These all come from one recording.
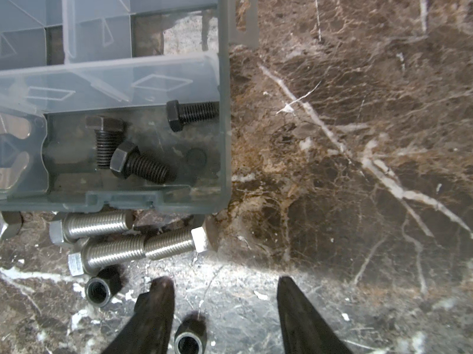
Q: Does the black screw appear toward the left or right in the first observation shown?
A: Left
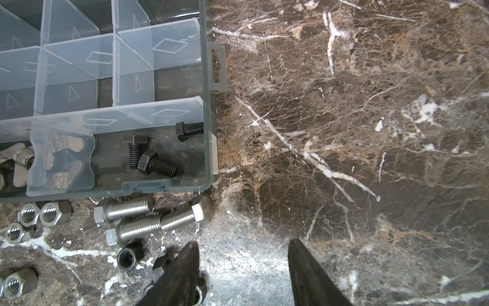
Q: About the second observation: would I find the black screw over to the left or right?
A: Left
